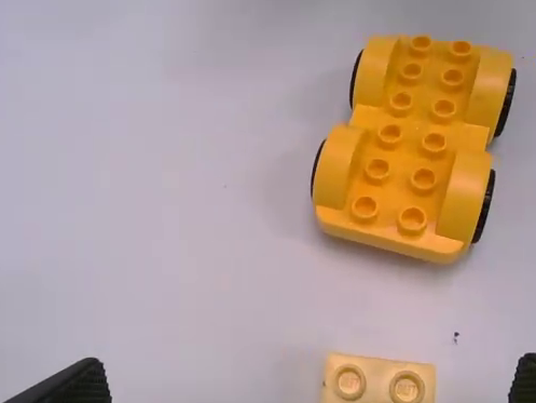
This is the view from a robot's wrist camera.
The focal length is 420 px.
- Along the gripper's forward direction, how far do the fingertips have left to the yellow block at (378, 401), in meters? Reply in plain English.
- Along the gripper's pointing direction, the yellow block at (378, 401) lies ahead of the fingertips by 0.014 meters.
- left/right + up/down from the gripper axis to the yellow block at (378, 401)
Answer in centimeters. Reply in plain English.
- The sideways and vertical offset from the gripper's axis to the yellow block at (378, 401) is 1.9 centimeters to the right and 2.3 centimeters down.
